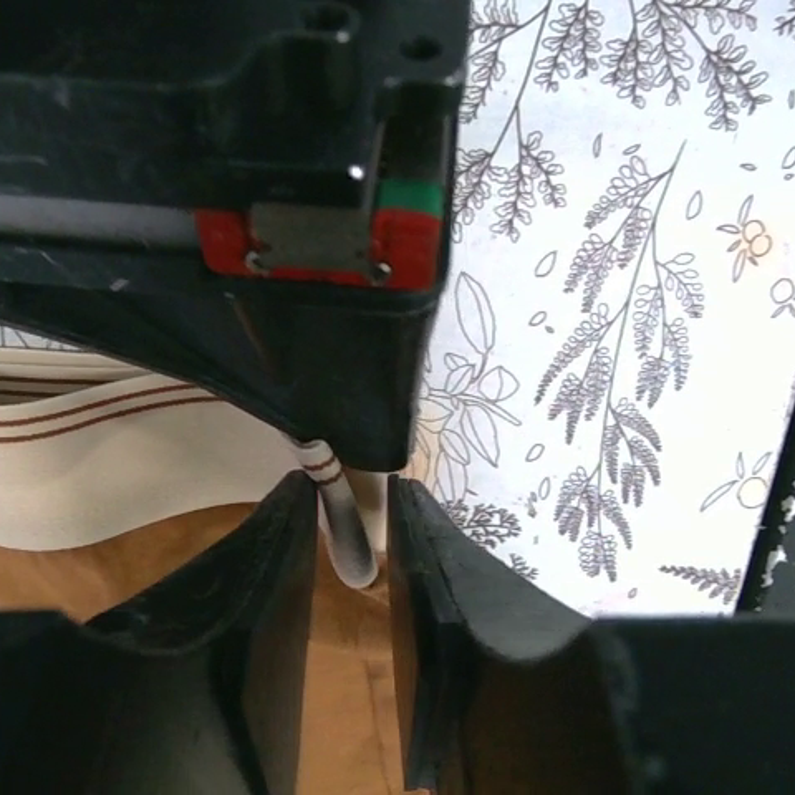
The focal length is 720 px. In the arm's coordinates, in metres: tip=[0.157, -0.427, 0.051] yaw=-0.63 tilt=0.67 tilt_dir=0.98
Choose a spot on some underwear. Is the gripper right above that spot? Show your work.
Underwear: at (53, 471)
Spot straight below the gripper: (352, 494)
Gap right in the image ≈ -0.075 m
Gap up in the image ≈ -0.003 m
Image right, in the arm's axes = (cos(yaw), sin(yaw)) = (cos(-0.63), sin(-0.63)) = (0.808, -0.589)
Image up, in the arm's axes = (-sin(yaw), cos(yaw)) = (0.589, 0.808)
Move = gap right × image right + gap up × image up = -0.075 × (0.808, -0.589) + (-0.003) × (0.589, 0.808) = (-0.062, 0.042) m
Goal = tip + move = (0.157, -0.427) + (-0.062, 0.042) = (0.095, -0.385) m
Length of the move = √((-0.062)² + 0.042²) = 0.075 m
Lined up (within 0.02 m)? 0.075 ≥ 0.02, so no
